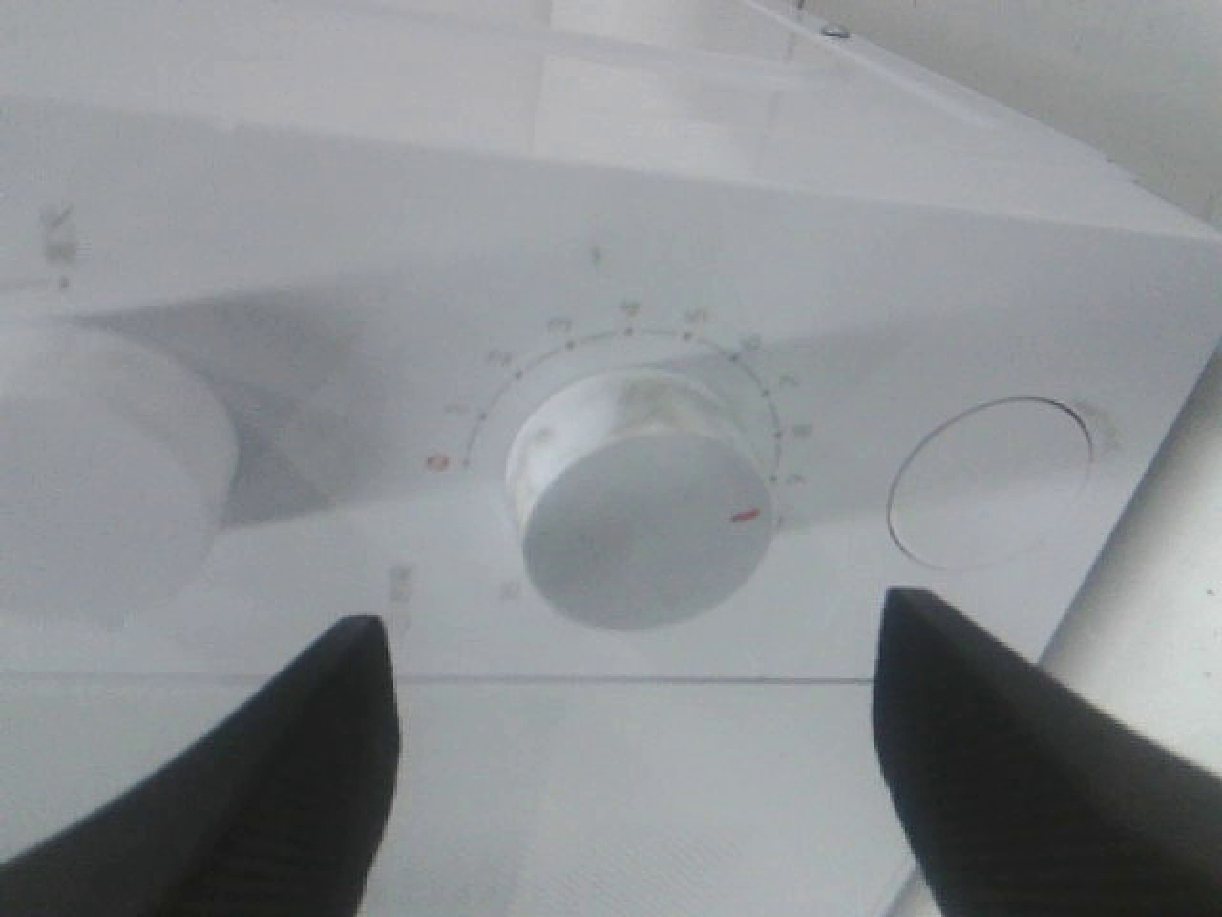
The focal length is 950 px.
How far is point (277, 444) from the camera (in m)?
0.132
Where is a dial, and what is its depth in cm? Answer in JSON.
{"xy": [638, 486], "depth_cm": 12.5}
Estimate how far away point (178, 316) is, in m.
0.121
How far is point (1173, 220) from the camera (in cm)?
14.5
